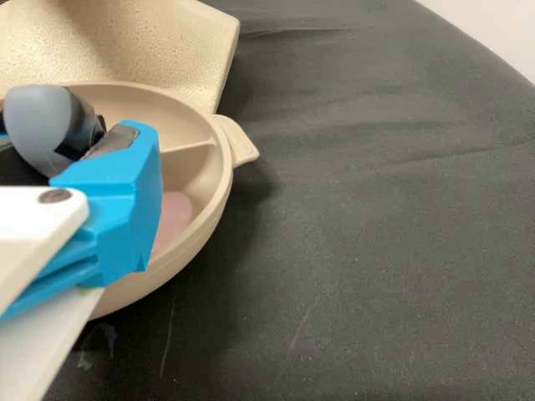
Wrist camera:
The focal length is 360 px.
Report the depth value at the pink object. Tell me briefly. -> 216 mm.
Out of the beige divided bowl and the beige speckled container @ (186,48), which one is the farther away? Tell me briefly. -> The beige speckled container.
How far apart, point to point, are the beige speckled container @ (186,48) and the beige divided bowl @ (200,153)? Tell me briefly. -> Around 98 mm, point to point.
